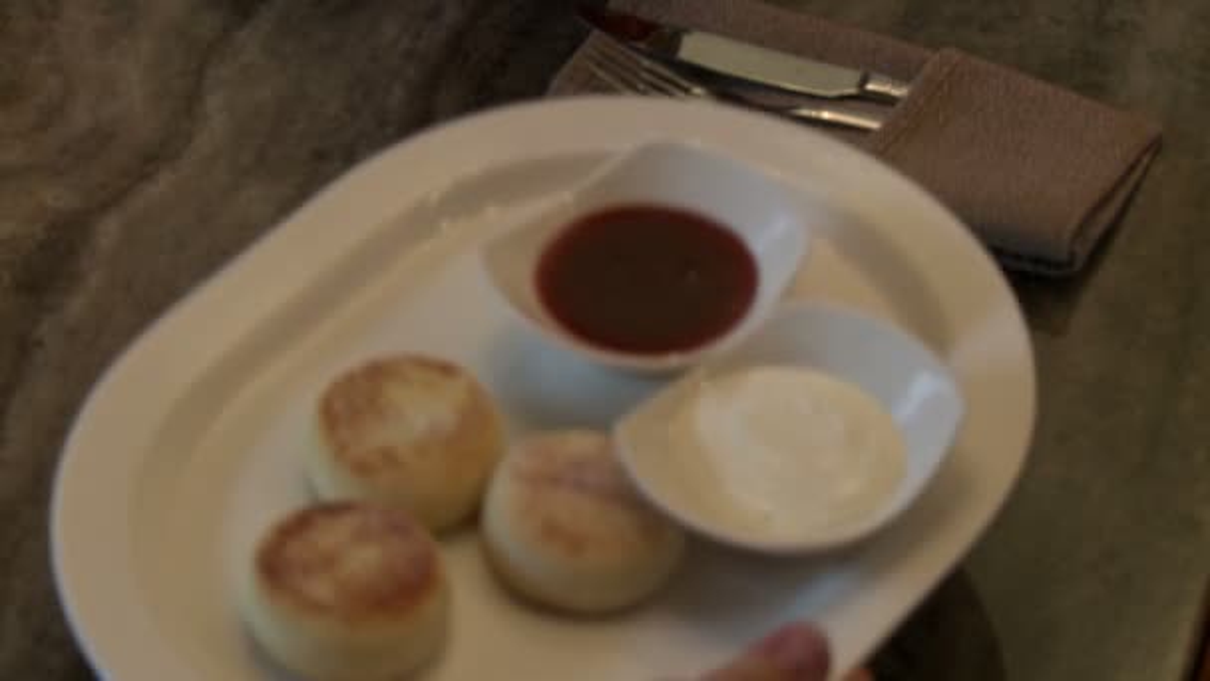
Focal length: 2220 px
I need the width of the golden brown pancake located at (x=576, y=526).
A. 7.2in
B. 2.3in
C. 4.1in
B

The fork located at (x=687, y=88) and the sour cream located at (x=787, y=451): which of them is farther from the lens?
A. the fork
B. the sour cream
A

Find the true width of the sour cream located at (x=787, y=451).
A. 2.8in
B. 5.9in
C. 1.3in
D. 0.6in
A

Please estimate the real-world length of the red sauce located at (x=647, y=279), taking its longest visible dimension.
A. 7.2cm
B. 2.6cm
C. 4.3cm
A

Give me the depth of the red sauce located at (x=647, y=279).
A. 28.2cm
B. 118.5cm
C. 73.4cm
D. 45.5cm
C

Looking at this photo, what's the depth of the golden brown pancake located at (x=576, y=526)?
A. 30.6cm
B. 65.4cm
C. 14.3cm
B

